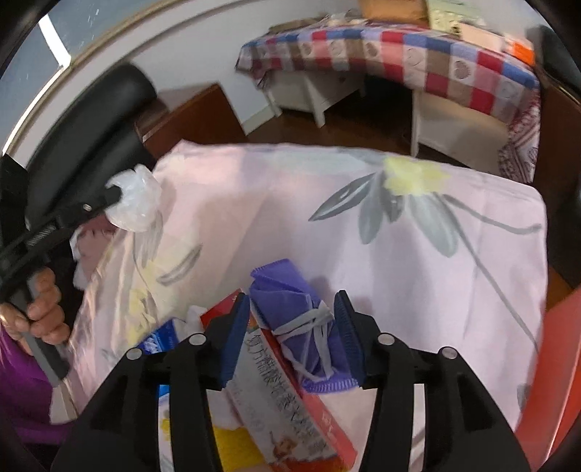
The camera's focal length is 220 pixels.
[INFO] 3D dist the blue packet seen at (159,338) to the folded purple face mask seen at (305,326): 11.7 cm.
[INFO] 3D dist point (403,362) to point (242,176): 22.2 cm.
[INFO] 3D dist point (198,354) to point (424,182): 17.9 cm.
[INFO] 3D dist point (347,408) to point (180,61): 129.0 cm.
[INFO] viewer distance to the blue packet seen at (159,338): 14.0 cm.
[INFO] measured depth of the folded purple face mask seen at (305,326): 11.3 cm.
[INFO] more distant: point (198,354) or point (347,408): Point (347,408).
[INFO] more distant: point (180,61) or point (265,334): Point (180,61).
